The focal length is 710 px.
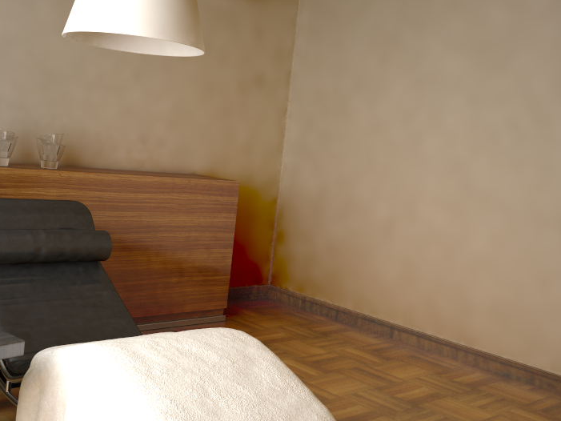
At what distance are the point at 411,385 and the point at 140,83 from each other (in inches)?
93.7

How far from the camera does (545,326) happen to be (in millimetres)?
3886

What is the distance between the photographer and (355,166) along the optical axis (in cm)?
482

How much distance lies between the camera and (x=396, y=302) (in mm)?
4572

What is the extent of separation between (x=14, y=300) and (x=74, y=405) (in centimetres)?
81

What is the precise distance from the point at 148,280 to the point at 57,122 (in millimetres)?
1053

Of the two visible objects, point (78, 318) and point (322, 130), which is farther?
point (322, 130)

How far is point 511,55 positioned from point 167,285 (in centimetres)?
239

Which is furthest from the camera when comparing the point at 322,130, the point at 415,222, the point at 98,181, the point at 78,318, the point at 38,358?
the point at 322,130

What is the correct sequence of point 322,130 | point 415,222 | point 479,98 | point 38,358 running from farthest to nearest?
1. point 322,130
2. point 415,222
3. point 479,98
4. point 38,358

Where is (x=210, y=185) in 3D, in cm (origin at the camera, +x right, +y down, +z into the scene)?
(-43, -15, 430)

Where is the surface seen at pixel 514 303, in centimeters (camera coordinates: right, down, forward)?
(130, 51, 401)

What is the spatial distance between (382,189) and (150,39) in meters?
2.54

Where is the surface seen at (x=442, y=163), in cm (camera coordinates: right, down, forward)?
(99, -29, 434)

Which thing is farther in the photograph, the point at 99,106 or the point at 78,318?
the point at 99,106

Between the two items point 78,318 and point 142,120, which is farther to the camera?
point 142,120

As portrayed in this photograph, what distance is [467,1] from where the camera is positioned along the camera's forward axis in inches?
166

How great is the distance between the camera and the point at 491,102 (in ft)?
13.5

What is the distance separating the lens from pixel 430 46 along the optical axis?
4403mm

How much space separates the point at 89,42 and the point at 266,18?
9.37 ft

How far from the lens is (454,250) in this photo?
4280mm

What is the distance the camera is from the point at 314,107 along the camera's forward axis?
509 centimetres

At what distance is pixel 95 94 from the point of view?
4.16 m
